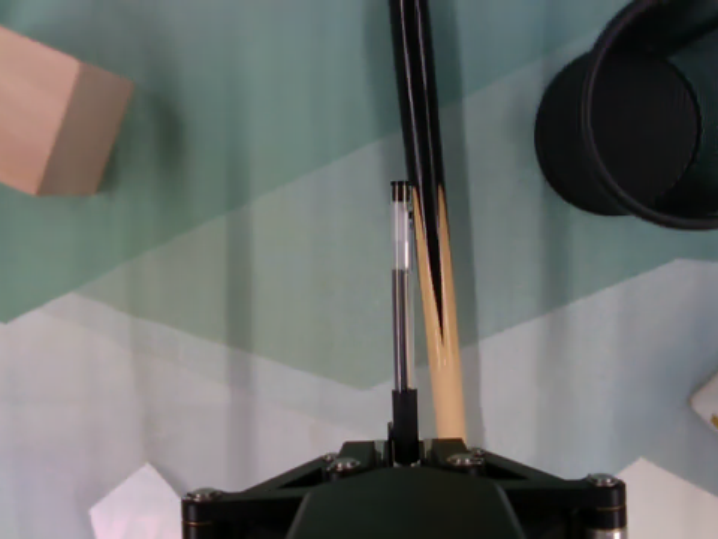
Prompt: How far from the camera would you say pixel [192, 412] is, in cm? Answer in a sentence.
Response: From the viewpoint of this photo, pixel [192, 412] is 36.3 centimetres away.

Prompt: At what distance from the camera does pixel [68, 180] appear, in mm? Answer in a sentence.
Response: Pixel [68, 180] lies at roughly 316 millimetres from the camera.

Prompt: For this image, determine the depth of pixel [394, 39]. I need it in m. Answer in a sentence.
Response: The range from the camera to pixel [394, 39] is 0.323 metres.

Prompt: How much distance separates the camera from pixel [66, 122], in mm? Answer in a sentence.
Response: Along the camera's viewing axis, pixel [66, 122] is 293 millimetres out.

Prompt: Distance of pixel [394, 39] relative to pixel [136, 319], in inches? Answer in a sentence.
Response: From pixel [136, 319] to pixel [394, 39] it is 7.5 inches.

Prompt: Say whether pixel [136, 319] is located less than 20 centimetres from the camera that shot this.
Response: no

